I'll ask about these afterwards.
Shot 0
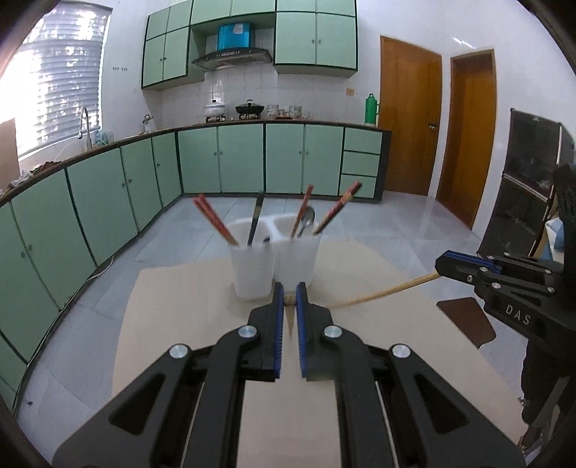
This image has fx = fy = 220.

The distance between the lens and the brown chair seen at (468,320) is 0.58 m.
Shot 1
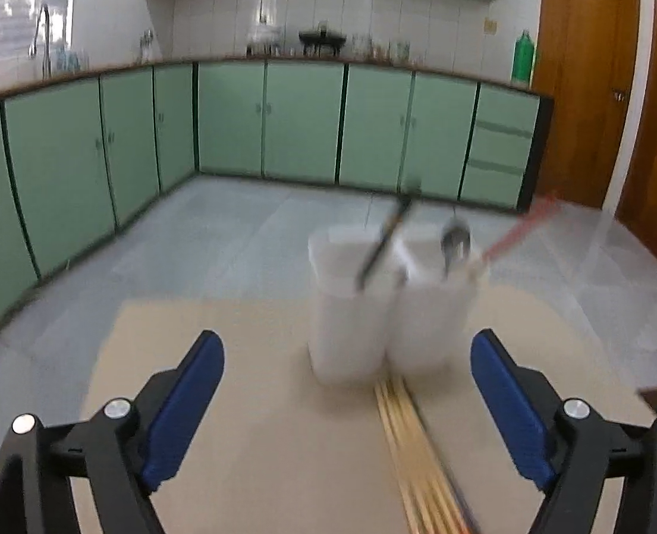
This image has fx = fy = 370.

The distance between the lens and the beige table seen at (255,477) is 0.24 m.
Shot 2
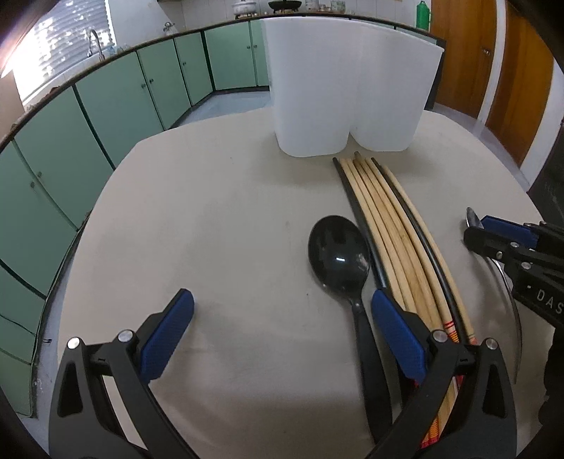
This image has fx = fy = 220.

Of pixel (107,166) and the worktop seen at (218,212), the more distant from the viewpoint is pixel (107,166).
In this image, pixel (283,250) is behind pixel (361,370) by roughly 0.04 m.
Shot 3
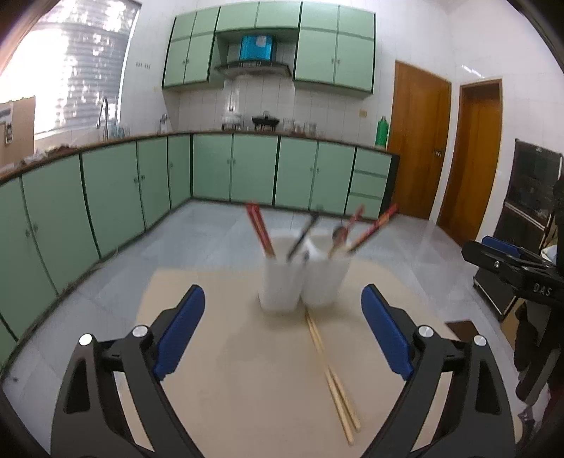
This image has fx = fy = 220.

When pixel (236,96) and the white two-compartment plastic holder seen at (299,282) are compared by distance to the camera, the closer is the white two-compartment plastic holder seen at (299,282).
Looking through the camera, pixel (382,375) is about 0.24 m away.
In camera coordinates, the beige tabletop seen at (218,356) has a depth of 0.26 m.
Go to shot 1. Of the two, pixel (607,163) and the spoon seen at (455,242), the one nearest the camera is the spoon seen at (455,242).
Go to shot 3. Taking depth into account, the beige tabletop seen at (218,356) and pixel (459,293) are 1.67 m apart.
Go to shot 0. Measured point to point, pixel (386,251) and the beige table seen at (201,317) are 1.35 m apart.
